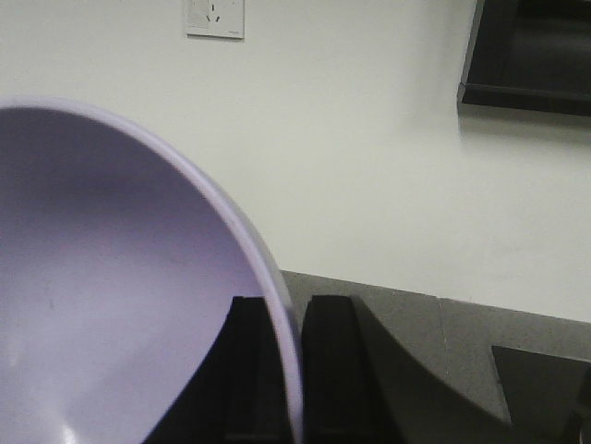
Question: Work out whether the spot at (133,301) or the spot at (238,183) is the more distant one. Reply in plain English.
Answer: The spot at (238,183), it's more distant.

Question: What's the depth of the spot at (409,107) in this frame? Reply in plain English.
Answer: About 62.2 cm.

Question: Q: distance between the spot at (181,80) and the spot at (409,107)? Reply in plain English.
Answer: Close to 33.3 cm.

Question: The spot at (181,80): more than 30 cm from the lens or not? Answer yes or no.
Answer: yes

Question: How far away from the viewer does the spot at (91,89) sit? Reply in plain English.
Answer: I'd estimate 71.7 cm.

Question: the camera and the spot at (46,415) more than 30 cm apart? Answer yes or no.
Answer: no

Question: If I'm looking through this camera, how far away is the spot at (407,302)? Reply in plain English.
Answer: 68.8 cm, roughly.

